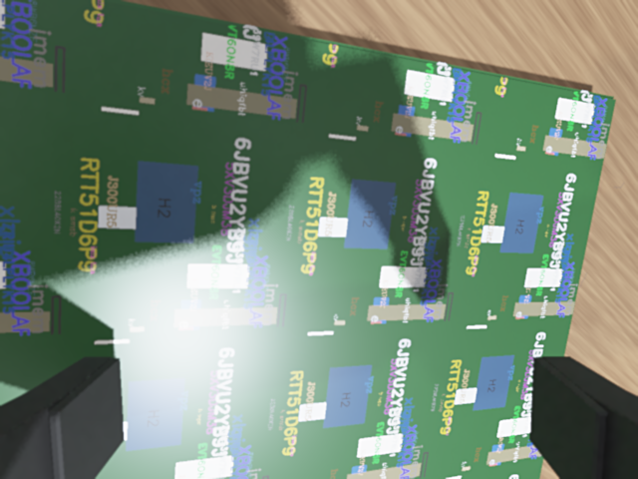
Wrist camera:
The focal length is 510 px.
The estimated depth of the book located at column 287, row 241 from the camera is 13.4 centimetres.
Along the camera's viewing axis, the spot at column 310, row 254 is 13.8 centimetres out.
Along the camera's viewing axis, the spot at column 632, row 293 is 20.4 centimetres out.
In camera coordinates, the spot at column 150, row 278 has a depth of 12.3 centimetres.
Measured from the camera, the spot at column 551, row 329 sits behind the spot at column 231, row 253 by 4.7 centimetres.
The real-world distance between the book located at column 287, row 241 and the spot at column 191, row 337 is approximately 3.5 centimetres.
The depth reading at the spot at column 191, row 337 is 13.0 centimetres.
